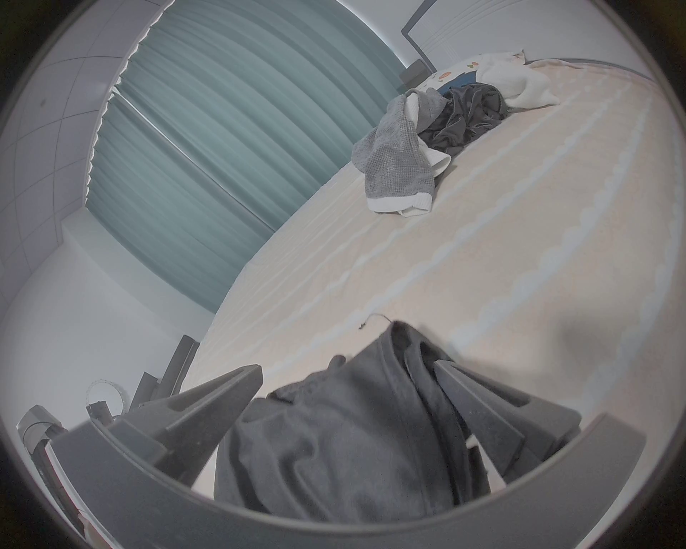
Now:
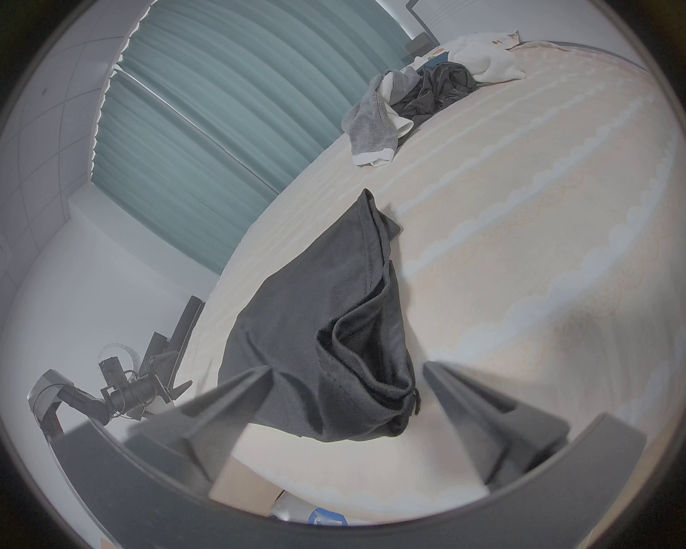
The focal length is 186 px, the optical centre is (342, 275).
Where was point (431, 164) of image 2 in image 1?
[509, 227]
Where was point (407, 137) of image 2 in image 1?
[444, 176]
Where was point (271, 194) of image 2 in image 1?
[267, 232]
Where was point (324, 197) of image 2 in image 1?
[334, 252]
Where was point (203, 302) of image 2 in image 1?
[196, 342]
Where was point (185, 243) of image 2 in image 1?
[179, 279]
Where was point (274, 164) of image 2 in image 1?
[270, 201]
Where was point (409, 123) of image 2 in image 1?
[446, 159]
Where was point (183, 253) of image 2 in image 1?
[177, 290]
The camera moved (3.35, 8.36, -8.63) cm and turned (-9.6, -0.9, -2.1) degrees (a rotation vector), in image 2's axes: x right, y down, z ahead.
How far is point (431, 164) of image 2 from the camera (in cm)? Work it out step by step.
Match in image 1: (509, 227)
Lens distortion: too large to triangulate
Estimated depth ~ 19.8 cm
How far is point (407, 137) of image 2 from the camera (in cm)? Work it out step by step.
Match in image 1: (444, 176)
Lens distortion: too large to triangulate
Estimated depth ~ 29.1 cm
